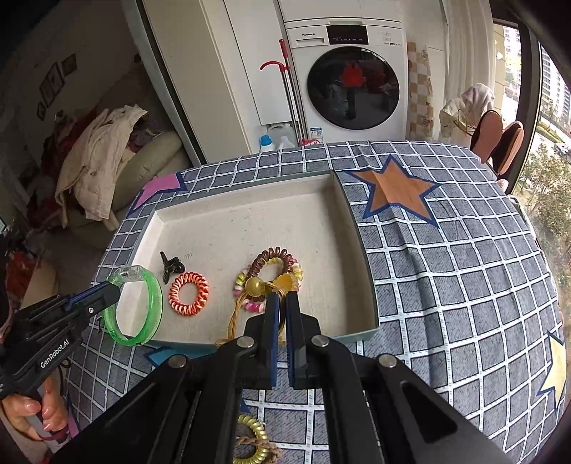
camera distance: the point at (231, 112) less than the point at (383, 142)? True or false?
Answer: false
Range to the point at (307, 72)?
Answer: approximately 33.6 inches
Checking: how far is the point at (289, 283) from my camera right now?
Answer: approximately 5.3 inches
Is the point at (256, 96) or is the point at (409, 160) the farther one from the camera?
Answer: the point at (256, 96)
What's the 3D distance the point at (383, 142) to the point at (256, 96)?
Answer: approximately 39.3 inches
Estimate how far from the lens the point at (226, 153) is.
Answer: approximately 41.0 inches
Measure how far the point at (226, 153) and the point at (231, 112) are from each other.
Answer: approximately 9.4 inches
